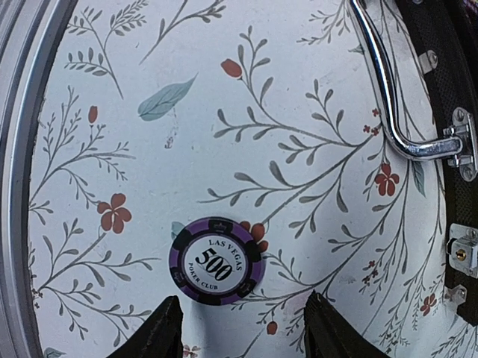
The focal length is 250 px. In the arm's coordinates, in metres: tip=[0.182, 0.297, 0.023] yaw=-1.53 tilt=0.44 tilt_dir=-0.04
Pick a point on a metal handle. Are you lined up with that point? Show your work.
Metal handle: at (438, 148)
Where the gripper would land: (242, 296)
Offset right in the picture ≈ 0.091 m
Offset up in the picture ≈ 0.063 m
Picture right, in the arm's axes = (cos(yaw), sin(yaw)) = (cos(-1.53), sin(-1.53)) = (0.041, -0.999)
Picture up, in the arm's axes = (-sin(yaw), cos(yaw)) = (0.999, 0.041)
Move = offset right · picture right + offset up · picture up = 0.091 · (0.041, -0.999) + 0.063 · (0.999, 0.041) = (0.067, -0.088) m
New position = tip + move = (0.182, 0.297) + (0.067, -0.088) = (0.249, 0.209) m
Length of the move = √(0.067² + (-0.088)²) = 0.111 m
Lined up (within 0.02 m)? 0.111 ≥ 0.02, so no
